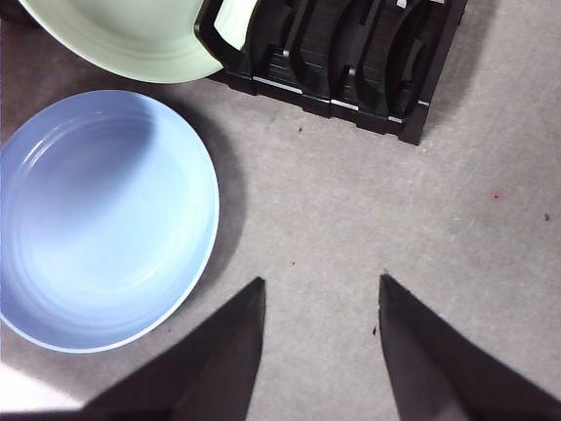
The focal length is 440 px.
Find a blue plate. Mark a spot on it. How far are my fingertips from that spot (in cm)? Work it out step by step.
Where the fingertips would meet: at (323, 290), depth ≈ 12.3 cm
Blue plate: at (109, 186), depth ≈ 36.2 cm
Forward = object depth - fingertip depth = 36.2 - 12.3 = 23.9 cm
Right of the fingertips ≈ -17.3 cm
Down from the fingertips ≈ -2.9 cm
Total distance = √(forward² + right² + down²) = √(23.9² + (-17.3)² + (-2.9)²) = 29.6 cm
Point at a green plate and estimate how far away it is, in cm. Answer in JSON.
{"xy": [122, 10], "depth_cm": 32.3}
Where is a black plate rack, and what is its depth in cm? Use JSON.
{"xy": [343, 45], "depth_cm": 35.3}
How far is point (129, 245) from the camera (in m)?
0.349
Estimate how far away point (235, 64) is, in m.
0.349
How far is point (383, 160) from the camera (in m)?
0.348
